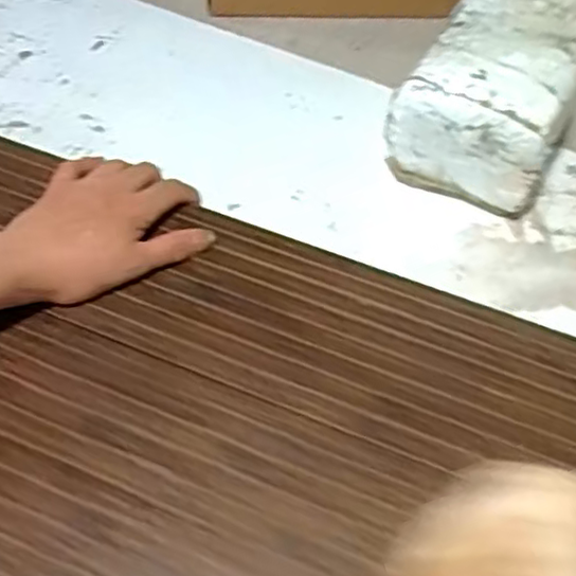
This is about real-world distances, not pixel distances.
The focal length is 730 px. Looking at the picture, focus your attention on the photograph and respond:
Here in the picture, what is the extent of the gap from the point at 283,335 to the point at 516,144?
22.4cm

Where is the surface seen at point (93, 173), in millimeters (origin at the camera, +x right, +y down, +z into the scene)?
(-133, -79, 500)

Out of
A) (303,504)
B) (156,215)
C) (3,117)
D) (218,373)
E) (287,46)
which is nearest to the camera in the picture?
(303,504)

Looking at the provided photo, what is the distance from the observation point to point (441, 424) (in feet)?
1.354

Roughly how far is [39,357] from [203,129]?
0.972 ft

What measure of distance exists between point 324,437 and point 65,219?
0.680ft

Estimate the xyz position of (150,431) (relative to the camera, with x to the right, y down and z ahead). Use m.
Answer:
(-0.075, 0.078, 0.404)

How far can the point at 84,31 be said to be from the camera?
728mm

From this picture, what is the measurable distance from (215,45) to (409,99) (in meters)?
0.278

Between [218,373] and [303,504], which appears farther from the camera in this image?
[218,373]

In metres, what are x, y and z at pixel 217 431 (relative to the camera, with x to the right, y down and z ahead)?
(-0.039, 0.079, 0.405)

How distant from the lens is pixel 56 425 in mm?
404

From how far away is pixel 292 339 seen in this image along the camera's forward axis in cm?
44.3

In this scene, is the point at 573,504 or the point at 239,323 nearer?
the point at 573,504

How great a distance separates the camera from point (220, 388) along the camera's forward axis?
42.2cm

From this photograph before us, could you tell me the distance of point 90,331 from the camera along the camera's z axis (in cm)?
44.8

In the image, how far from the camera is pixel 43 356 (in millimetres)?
434

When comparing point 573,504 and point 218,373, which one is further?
point 218,373

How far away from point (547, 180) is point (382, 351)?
269mm

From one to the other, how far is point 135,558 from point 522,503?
7.85 inches

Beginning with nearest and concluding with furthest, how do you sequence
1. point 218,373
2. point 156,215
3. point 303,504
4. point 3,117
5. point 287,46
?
point 303,504 < point 218,373 < point 156,215 < point 3,117 < point 287,46

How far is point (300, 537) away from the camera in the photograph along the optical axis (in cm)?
37.1

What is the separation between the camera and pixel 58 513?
14.72 inches
